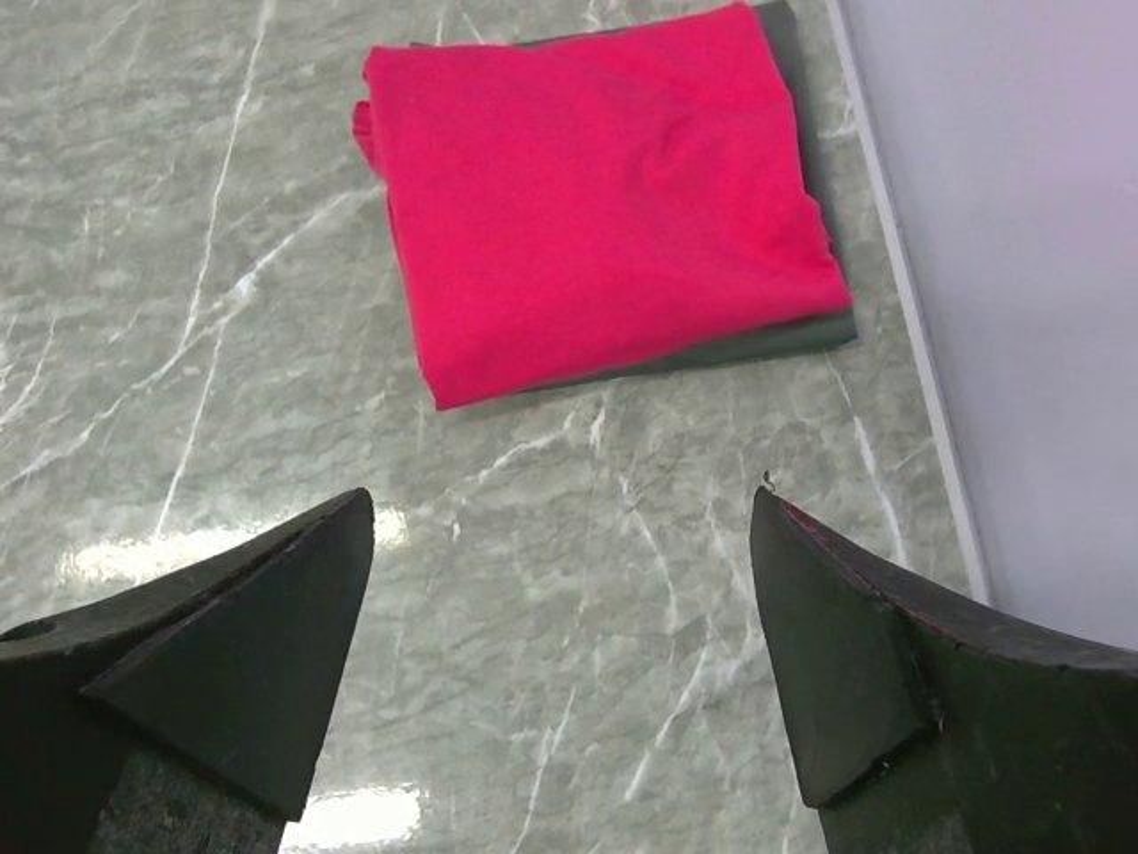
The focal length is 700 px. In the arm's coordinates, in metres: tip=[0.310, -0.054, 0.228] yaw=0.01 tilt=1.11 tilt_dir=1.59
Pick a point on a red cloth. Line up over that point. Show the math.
Red cloth: pixel (601, 209)
Spot straight below the gripper: (586, 558)
Error right in the picture ≈ 0.009 m
Error up in the picture ≈ 0.166 m
Picture right, in the arm's axes = (cos(yaw), sin(yaw)) = (cos(0.01), sin(0.01)) = (1.000, 0.010)
Picture up, in the arm's axes = (-sin(yaw), cos(yaw)) = (-0.010, 1.000)
Move = error right × picture right + error up × picture up = 0.009 × (1.000, 0.010) + 0.166 × (-0.010, 1.000) = (0.007, 0.166) m
New position = tip + move = (0.310, -0.054) + (0.007, 0.166) = (0.317, 0.112) m
Length of the move = √(0.007² + 0.166²) = 0.166 m
Lined up already (within 0.02 m)? 0.166 ≥ 0.02, so no
